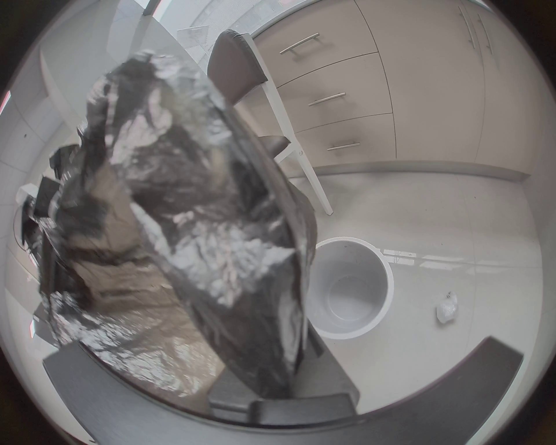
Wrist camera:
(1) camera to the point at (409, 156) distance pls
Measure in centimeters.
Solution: 47.7 centimeters
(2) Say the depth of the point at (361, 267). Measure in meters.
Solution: 0.410 meters
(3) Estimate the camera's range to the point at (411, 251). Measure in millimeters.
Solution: 424 millimeters
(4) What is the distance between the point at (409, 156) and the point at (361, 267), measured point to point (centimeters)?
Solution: 52.1 centimeters
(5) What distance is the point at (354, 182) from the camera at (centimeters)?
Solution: 73.8 centimeters
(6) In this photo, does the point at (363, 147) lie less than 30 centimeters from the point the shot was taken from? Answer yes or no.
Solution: No
